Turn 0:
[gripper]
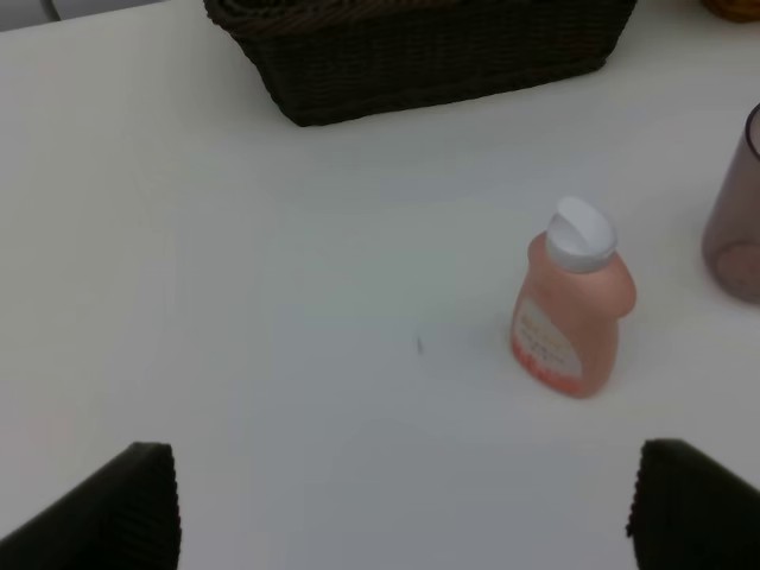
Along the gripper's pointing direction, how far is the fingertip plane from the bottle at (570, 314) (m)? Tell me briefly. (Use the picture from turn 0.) About 0.185 meters.
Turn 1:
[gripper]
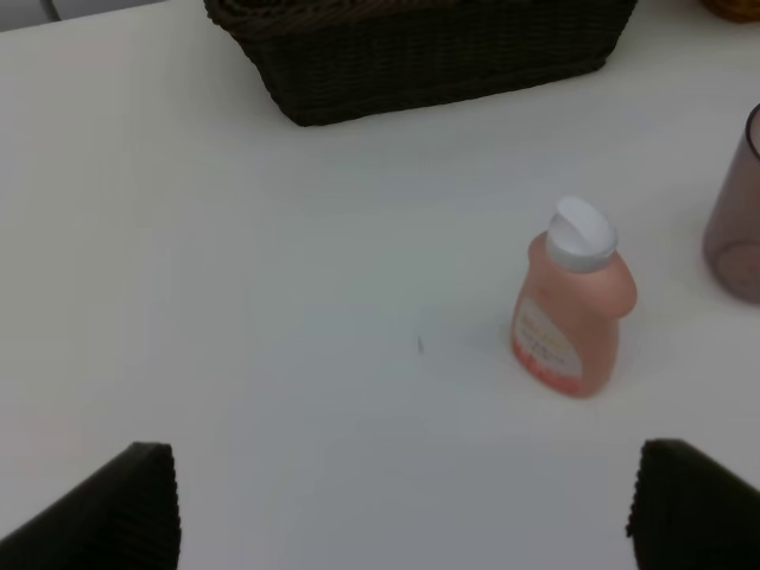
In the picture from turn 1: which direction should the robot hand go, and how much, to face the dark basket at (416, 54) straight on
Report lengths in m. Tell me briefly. Shift 0.017 meters to the right and 0.033 meters up.
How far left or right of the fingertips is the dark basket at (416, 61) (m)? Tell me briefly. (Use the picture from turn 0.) Estimate: 0.017 meters to the right.
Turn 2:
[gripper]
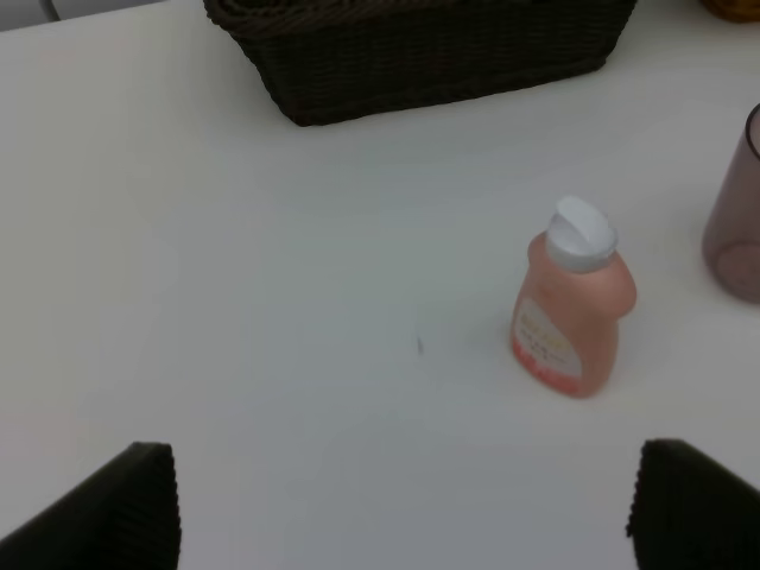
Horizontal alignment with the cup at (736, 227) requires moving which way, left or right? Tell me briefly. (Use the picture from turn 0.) Pretty sure it's right.
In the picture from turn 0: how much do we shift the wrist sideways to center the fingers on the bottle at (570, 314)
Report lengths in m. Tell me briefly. My estimate is 0.078 meters to the right.
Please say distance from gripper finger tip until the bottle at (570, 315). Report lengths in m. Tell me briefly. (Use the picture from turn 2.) Estimated at 0.210 meters.
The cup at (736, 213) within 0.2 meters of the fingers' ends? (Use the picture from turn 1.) No
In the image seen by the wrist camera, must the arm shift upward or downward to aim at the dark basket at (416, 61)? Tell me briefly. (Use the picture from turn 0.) Shift up.
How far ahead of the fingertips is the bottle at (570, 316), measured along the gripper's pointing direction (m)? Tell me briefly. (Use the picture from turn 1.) The bottle at (570, 316): 0.187 meters.
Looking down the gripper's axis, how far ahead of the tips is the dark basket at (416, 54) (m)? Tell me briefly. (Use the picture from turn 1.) Roughly 0.375 meters.
